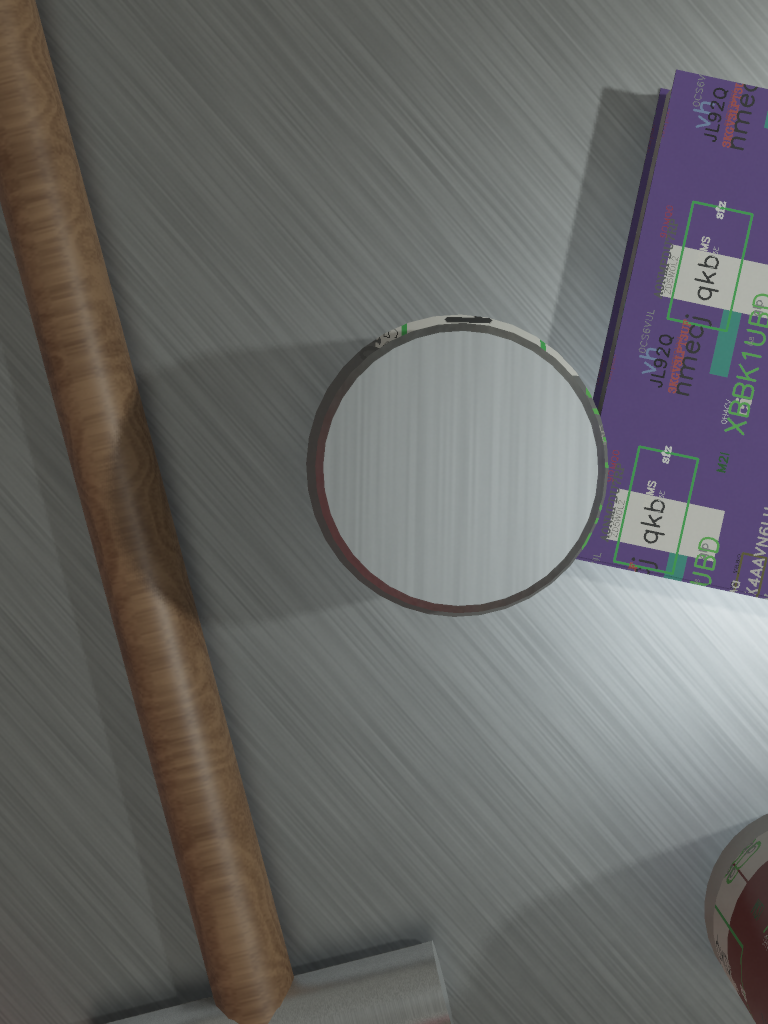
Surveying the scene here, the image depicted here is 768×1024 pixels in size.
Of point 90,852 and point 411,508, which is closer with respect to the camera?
point 411,508

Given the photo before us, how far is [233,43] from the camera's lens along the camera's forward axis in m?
0.512

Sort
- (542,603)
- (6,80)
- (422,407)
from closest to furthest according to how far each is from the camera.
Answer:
(422,407) → (6,80) → (542,603)

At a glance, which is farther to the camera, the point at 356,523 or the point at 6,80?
the point at 6,80

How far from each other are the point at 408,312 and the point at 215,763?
0.145 metres

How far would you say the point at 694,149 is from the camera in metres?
0.485

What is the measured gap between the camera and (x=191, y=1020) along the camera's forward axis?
0.507 m

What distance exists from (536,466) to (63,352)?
15.6 cm

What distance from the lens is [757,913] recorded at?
0.468m

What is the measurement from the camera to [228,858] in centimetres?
50.1

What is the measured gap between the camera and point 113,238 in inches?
20.28

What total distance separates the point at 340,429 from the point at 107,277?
126 mm

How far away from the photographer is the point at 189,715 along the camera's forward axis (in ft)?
1.635

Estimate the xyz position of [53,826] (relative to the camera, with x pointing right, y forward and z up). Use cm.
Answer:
(-10.1, 52.5, -9.6)

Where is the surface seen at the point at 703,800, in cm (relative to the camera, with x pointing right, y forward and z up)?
(9.7, 52.4, -8.8)

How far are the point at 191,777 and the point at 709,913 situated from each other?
16.1cm

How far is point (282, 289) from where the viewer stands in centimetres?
51.6

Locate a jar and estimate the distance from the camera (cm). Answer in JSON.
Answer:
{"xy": [457, 465], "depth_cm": 41.0}
